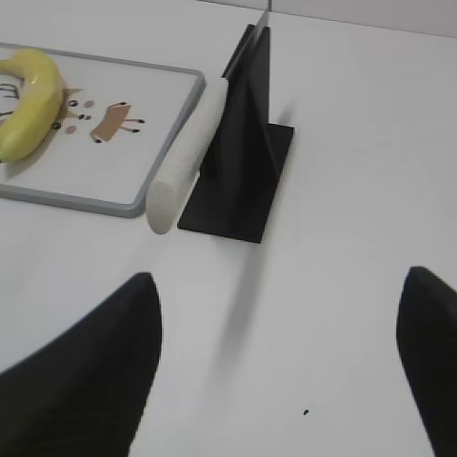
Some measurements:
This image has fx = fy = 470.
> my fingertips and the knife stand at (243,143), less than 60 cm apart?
Yes.
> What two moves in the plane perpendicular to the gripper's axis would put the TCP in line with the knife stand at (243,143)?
2.9 cm left, then 4.2 cm down.
